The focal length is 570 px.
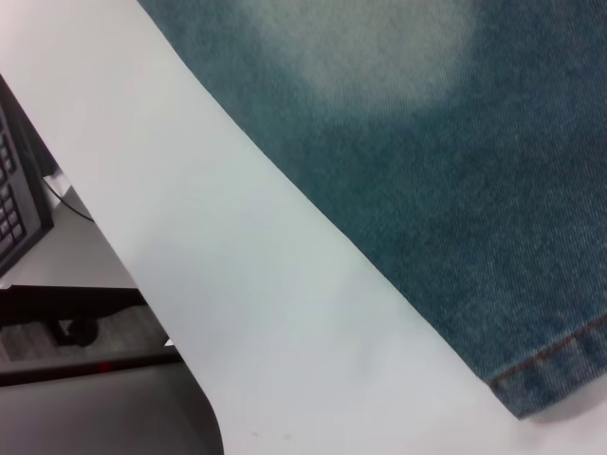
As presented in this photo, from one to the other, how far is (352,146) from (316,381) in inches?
4.33

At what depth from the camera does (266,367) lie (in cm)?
27.9

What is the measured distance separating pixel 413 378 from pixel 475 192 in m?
0.082

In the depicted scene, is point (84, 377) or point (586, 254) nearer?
point (586, 254)

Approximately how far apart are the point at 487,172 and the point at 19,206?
612 millimetres

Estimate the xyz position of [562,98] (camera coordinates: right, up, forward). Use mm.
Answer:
(97, 50, 222)

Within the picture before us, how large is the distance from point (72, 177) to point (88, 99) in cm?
5.0

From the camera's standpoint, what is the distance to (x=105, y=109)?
1.164ft

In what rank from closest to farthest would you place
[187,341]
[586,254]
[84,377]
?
1. [586,254]
2. [187,341]
3. [84,377]

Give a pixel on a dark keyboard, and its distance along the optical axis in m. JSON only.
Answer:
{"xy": [14, 209], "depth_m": 0.688}

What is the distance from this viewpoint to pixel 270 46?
0.294 metres

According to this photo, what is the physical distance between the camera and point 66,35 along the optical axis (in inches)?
15.04

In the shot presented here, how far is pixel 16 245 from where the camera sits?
679 millimetres

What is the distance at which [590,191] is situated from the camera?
8.45 inches

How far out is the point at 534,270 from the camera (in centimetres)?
22.1

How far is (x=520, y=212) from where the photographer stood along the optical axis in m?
0.226

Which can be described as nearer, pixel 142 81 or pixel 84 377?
pixel 142 81

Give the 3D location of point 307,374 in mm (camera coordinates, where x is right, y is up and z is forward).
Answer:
(-1, -68, 268)
